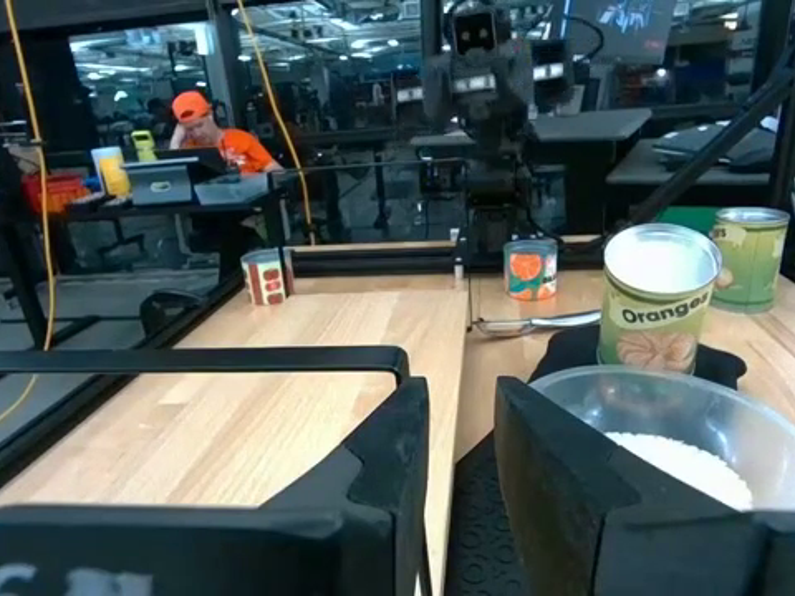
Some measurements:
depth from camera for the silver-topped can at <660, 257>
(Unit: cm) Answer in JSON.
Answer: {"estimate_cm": 33.7}
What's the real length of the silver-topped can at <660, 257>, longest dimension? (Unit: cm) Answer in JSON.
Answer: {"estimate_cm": 9.7}
